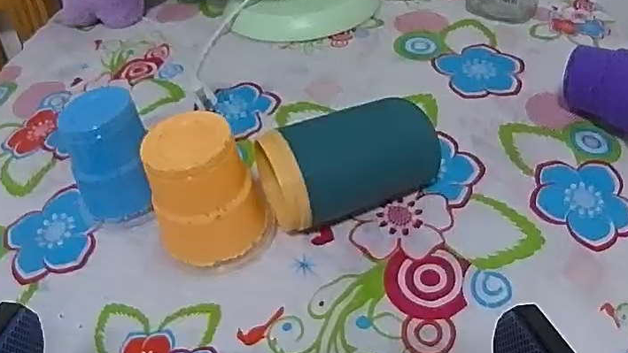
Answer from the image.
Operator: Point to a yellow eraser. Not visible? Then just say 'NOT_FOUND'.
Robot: NOT_FOUND
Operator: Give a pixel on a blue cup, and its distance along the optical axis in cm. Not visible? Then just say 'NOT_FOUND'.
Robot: 108,157, 34.0 centimetres
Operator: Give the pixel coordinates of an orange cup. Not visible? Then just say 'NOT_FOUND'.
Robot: 205,192
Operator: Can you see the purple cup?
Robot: Yes.
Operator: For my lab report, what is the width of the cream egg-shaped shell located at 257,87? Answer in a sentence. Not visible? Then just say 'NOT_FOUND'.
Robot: NOT_FOUND
